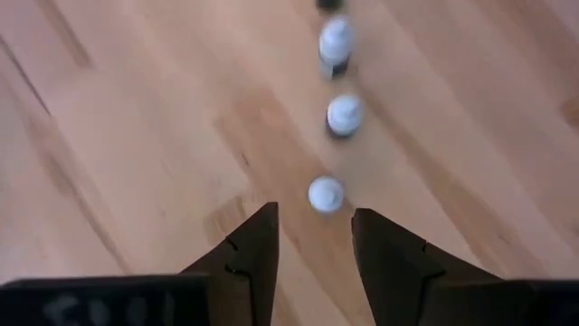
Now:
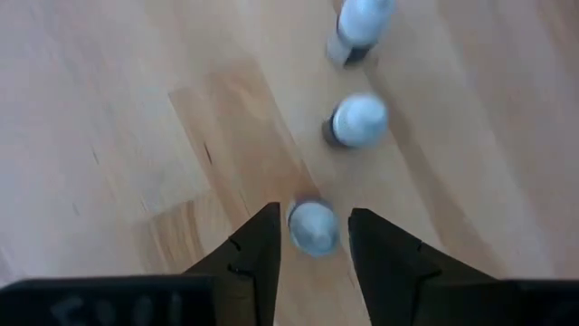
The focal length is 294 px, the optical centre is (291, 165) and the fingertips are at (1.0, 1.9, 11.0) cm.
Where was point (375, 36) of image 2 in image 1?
[345, 54]
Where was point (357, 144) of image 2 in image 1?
[348, 132]
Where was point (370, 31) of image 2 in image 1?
[341, 52]
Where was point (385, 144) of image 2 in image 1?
[373, 128]
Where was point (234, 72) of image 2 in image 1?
[254, 98]
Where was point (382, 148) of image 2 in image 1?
[372, 133]
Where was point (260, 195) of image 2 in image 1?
[287, 183]
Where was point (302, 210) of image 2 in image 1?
[317, 181]
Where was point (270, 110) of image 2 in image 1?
[284, 120]
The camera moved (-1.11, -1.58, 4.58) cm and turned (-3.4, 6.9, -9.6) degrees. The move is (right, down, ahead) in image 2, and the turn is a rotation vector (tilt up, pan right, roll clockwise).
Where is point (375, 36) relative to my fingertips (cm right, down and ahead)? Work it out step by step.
In image 1: (345, 54)
Lens distortion: small
With the camera's turn undone = (345, 54) rotated by (3.4, -6.9, 9.6) degrees = (329, 44)
Parallax in x = 329 - 375 = -46 px
Pixels from centre = 329 - 291 = 38 px
Depth = (focal length * move right - pixels from centre * move ahead) / parallax = (294 * (-1.11) - 38 * 4.58) / (-46) = (-326.34 - 174.04) / (-46) = -500.38 / (-46) = 10.9 cm
Right of the camera = (x - centre x) * depth / focal length = (375 - 291) * 10.9 / 294 = 3.1 cm
Down from the camera = (y - centre y) * depth / focal length = (36 - 165) * 10.9 / 294 = -4.8 cm
From the fingertips = (right, down, depth) - fingertips = (3.1, -4.8, 10.9) - (1.0, 1.9, 11.0) = (2.1, -6.7, -0.1) cm
Between the fingers? no
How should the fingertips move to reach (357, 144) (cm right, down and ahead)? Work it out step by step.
In image 1: (348, 132)
Lens distortion: small
With the camera's turn undone = (348, 132) rotated by (3.4, -6.9, 9.6) degrees = (318, 122)
Parallax in x = 318 - 357 = -39 px
Pixels from centre = 318 - 291 = 27 px
Depth = (focal length * move right - pixels from centre * move ahead) / parallax = (294 * (-1.11) - 27 * 4.58) / (-39) = (-326.34 - 123.66) / (-39) = -450 / (-39) = 11.5 cm
Right of the camera = (x - centre x) * depth / focal length = (357 - 291) * 11.5 / 294 = 2.6 cm
Down from the camera = (y - centre y) * depth / focal length = (144 - 165) * 11.5 / 294 = -0.8 cm
From the fingertips = (right, down, depth) - fingertips = (2.6, -0.8, 11.5) - (1.0, 1.9, 11.0) = (1.6, -2.7, 0.5) cm
Between the fingers? no
